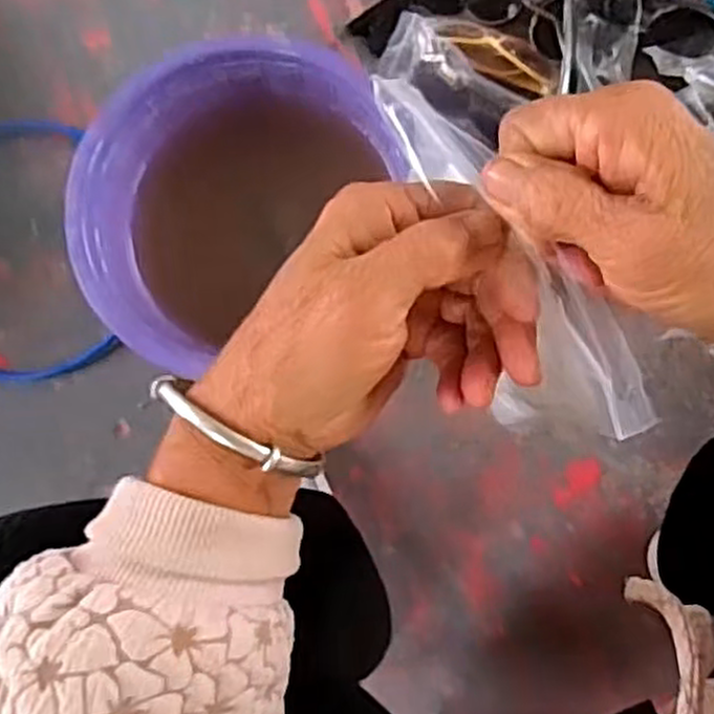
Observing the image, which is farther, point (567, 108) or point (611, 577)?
point (611, 577)

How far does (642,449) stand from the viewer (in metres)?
0.71

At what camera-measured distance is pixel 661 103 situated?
0.21 m

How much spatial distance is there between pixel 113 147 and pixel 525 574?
51.8 cm

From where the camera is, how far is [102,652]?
235 millimetres

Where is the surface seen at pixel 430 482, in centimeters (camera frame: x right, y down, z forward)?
(7.1, 11.5, 72.6)

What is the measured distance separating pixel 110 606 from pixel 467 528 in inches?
20.31

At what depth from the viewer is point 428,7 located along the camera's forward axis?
30.85 inches

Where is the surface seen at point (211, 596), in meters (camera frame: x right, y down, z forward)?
(-0.042, 0.072, 0.251)

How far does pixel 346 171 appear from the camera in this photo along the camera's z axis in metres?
0.72

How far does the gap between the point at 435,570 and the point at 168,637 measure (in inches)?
19.93

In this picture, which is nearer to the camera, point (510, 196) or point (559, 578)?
point (510, 196)

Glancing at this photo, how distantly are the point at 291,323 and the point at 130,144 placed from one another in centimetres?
53.6

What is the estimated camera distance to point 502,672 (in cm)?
69.5

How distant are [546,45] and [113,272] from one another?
17.71 inches

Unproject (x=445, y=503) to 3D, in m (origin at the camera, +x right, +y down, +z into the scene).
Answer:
(0.085, 0.134, 0.724)

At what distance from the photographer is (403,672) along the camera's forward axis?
69.9cm

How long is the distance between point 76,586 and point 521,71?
0.63m

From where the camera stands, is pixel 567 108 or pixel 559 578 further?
pixel 559 578

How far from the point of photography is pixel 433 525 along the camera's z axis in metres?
0.72

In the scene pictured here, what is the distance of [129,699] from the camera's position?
0.24 metres
